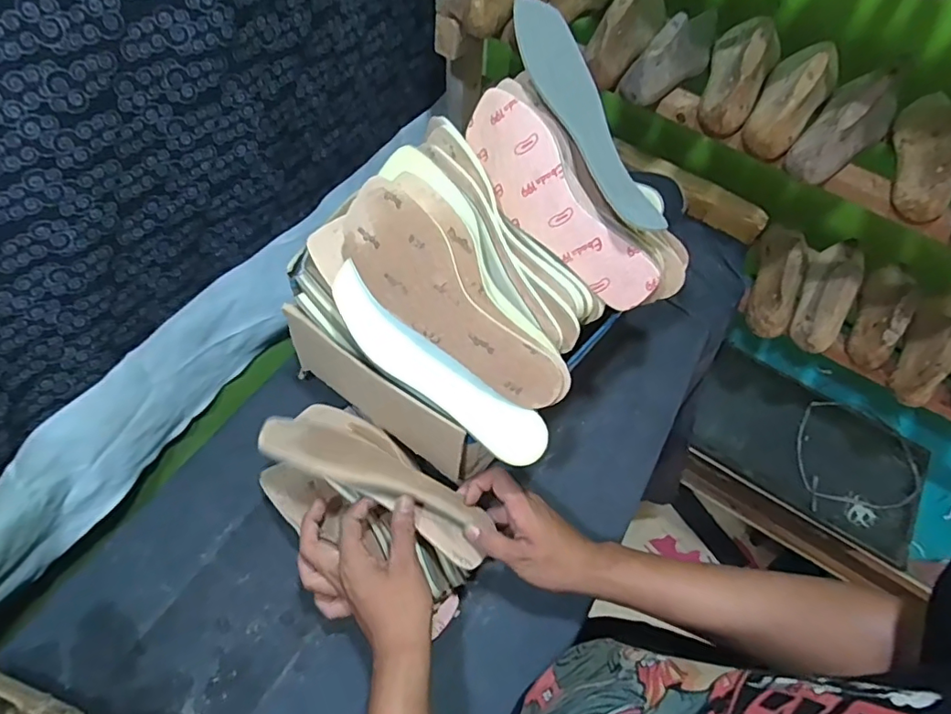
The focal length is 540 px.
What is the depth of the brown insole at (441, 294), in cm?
46.4
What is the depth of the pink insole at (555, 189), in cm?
50.9
